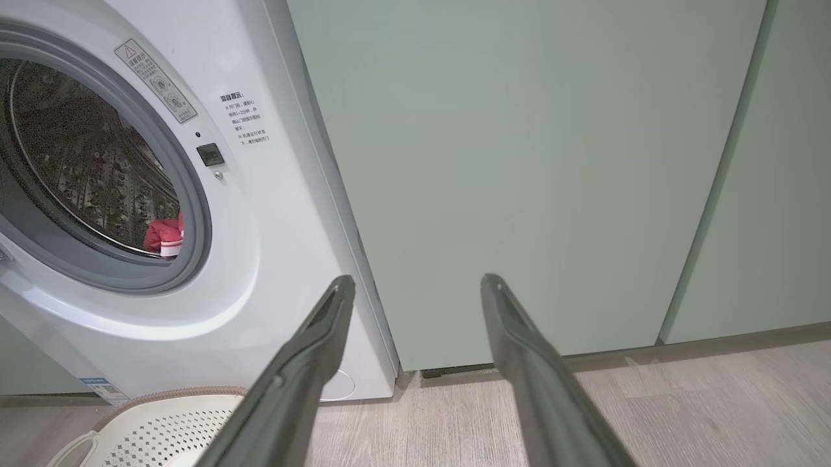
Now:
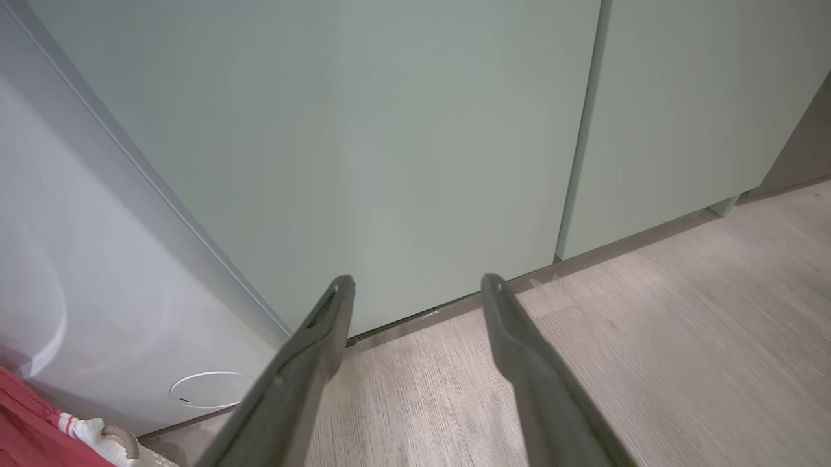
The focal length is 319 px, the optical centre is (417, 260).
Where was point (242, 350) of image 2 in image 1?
[355, 353]
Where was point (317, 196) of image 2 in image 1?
[452, 241]
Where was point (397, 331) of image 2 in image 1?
[482, 374]
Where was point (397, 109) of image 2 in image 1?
[533, 185]
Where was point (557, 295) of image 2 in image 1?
[654, 380]
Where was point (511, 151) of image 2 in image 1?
[627, 230]
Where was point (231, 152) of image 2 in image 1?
[403, 200]
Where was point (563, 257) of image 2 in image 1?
[667, 340]
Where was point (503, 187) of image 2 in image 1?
[614, 260]
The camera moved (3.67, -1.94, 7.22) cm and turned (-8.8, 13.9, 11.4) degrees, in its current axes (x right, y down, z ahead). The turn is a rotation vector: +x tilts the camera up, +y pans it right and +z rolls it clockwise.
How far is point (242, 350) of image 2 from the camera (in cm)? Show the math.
Match in image 1: (355, 353)
Lens distortion: small
With the camera's turn undone = (355, 353) rotated by (8.8, -13.9, -11.4) degrees = (290, 325)
Shift in x = 290 - 242 = 48 px
Pixels from centre = 290 - 417 = -127 px
Depth = (focal length * move right - pixels from centre * move ahead) / shift = (319 * 3.67 - (-127) * 7.22) / 48 = (1170.73 - (-916.94)) / 48 = 2087.67 / 48 = 43.5 cm
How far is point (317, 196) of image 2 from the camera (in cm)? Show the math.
Match in image 1: (452, 241)
Lens distortion: small
With the camera's turn undone = (452, 241) rotated by (8.8, -13.9, -11.4) degrees = (365, 192)
Shift in x = 365 - 317 = 48 px
Pixels from centre = 365 - 417 = -52 px
Depth = (focal length * move right - pixels from centre * move ahead) / shift = (319 * 3.67 - (-52) * 7.22) / 48 = (1170.73 - (-375.44)) / 48 = 1546.17 / 48 = 32.2 cm
